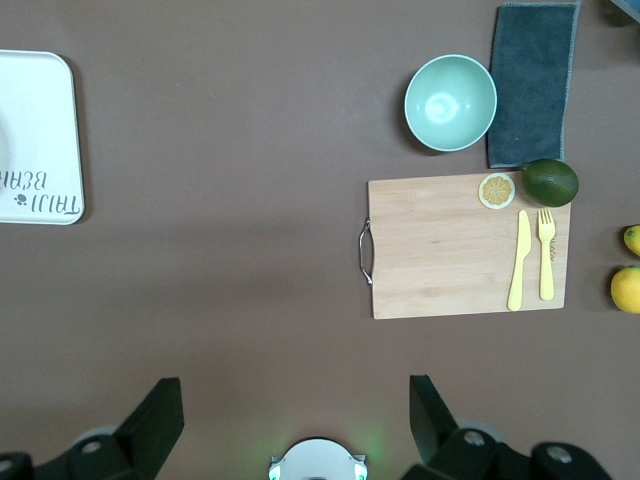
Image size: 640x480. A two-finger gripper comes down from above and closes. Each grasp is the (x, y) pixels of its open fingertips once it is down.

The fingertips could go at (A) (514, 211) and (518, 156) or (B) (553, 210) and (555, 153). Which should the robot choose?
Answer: B

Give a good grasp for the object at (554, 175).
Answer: [[539, 211], [551, 152]]

